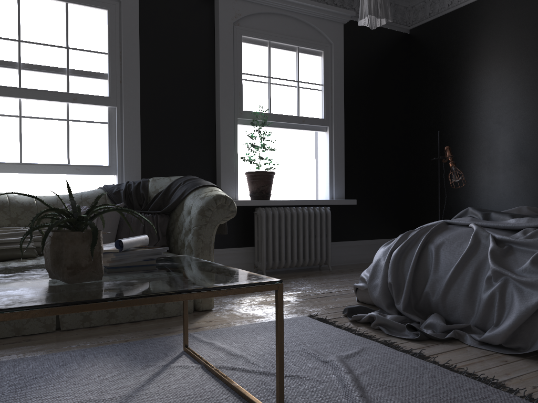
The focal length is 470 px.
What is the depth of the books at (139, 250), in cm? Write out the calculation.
Edge pixels: (103, 249), (168, 249)
Physical size: about 31.4 cm
Apparent size = 168 - 103 = 65 px
Distance from the camera = focal length * physical size / apparent size = 470 * 31.4 / 65 = 227.0 cm
